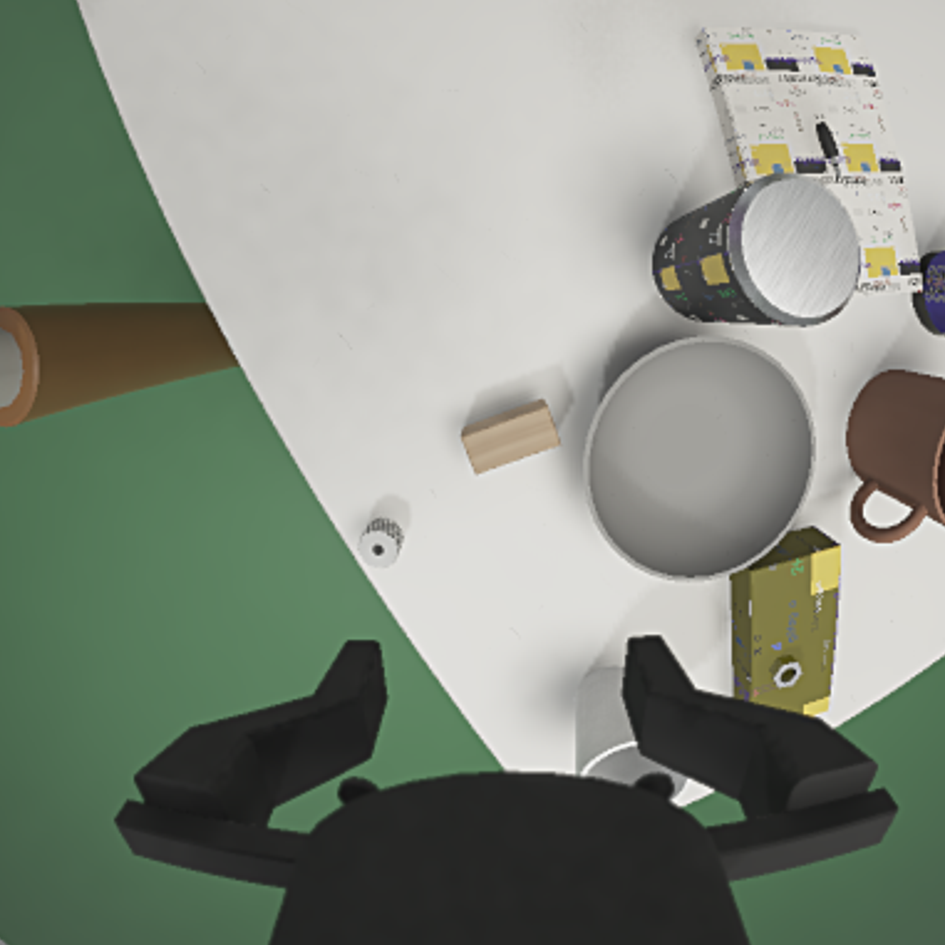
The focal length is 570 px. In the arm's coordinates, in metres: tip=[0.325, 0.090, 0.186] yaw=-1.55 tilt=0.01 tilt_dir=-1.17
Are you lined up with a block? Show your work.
Block: pixel (509, 437)
Where the gripper would land: (496, 450)
Offset right in the picture ~ 0.007 m
Offset up in the picture ~ 0.008 m
Picture right, in the arm's axes = (cos(yaw), sin(yaw)) = (cos(-1.55), sin(-1.55)) = (0.021, -1.000)
Picture up, in the arm's axes = (-sin(yaw), cos(yaw)) = (1.000, 0.021)
Move = offset right * picture right + offset up * picture up = 0.007 * (0.021, -1.000) + 0.008 * (1.000, 0.021) = (0.008, -0.007) m
Goal = tip + move = (0.325, 0.090) + (0.008, -0.007) = (0.333, 0.083) m
Length of the move = sqrt(0.008**2 + (-0.007)**2) = 0.011 m
Lined up (within 0.02 m)? 0.011 < 0.02, so yes
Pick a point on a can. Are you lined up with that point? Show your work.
Can: pixel (762, 256)
Where the gripper would land: (496, 450)
Offset right in the picture ~ 0.106 m
Offset up in the picture ~ 0.099 m
Picture right, in the arm's axes = (cos(yaw), sin(yaw)) = (cos(-1.55), sin(-1.55)) = (0.021, -1.000)
Picture up, in the arm's axes = (-sin(yaw), cos(yaw)) = (1.000, 0.021)
Move = offset right * picture right + offset up * picture up = 0.106 * (0.021, -1.000) + 0.099 * (1.000, 0.021) = (0.101, -0.104) m
Goal = tip + move = (0.325, 0.090) + (0.101, -0.104) = (0.426, -0.014) m
Length of the move = sqrt(0.101**2 + (-0.104)**2) = 0.145 m
Lined up (within 0.02 m)? 0.145 >= 0.02, so no
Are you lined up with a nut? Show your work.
Nut: pixel (787, 675)
Where the gripper would land: (496, 450)
Offset right in the picture ~ 0.196 m
Offset up in the picture ~ -0.157 m
Picture right, in the arm's axes = (cos(yaw), sin(yaw)) = (cos(-1.55), sin(-1.55)) = (0.021, -1.000)
Picture up, in the arm's axes = (-sin(yaw), cos(yaw)) = (1.000, 0.021)
Move = offset right * picture right + offset up * picture up = 0.196 * (0.021, -1.000) + (-0.157) * (1.000, 0.021) = (-0.153, -0.199) m
Goal = tip + move = (0.325, 0.090) + (-0.153, -0.199) = (0.172, -0.109) m
Length of the move = sqrt((-0.153)**2 + (-0.199)**2) = 0.251 m
Lined up (within 0.02 m)? 0.251 >= 0.02, so no
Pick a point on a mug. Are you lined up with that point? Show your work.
Mug: pixel (909, 445)
Where the gripper would land: (496, 450)
Offset right in the picture ~ 0.239 m
Offset up in the picture ~ 0.010 m
Picture right, in the arm's axes = (cos(yaw), sin(yaw)) = (cos(-1.55), sin(-1.55)) = (0.021, -1.000)
Picture up, in the arm's axes = (-sin(yaw), cos(yaw)) = (1.000, 0.021)
Move = offset right * picture right + offset up * picture up = 0.239 * (0.021, -1.000) + 0.010 * (1.000, 0.021) = (0.015, -0.239) m
Goal = tip + move = (0.325, 0.090) + (0.015, -0.239) = (0.340, -0.149) m
Length of the move = sqrt(0.015**2 + (-0.239)**2) = 0.239 m
Lined up (within 0.02 m)? 0.239 >= 0.02, so no
